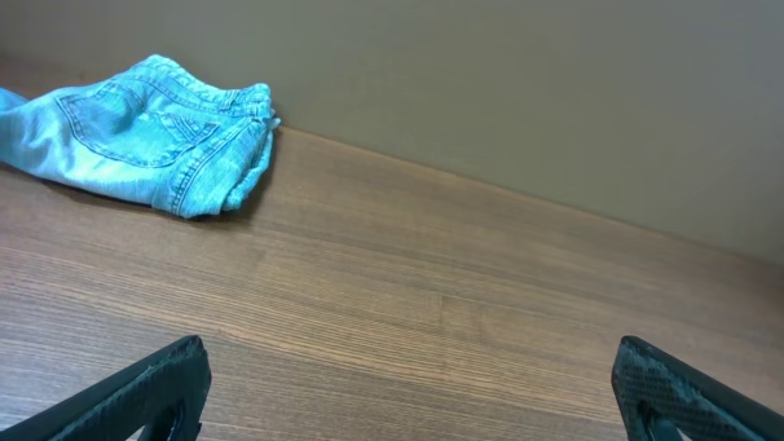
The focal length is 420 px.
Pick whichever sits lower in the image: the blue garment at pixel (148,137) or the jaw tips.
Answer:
The jaw tips.
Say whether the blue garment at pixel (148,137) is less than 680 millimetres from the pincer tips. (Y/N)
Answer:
Y.
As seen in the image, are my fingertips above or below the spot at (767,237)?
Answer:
Below.
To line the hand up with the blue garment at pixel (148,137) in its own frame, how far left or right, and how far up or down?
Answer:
269 millimetres left; 48 millimetres down.
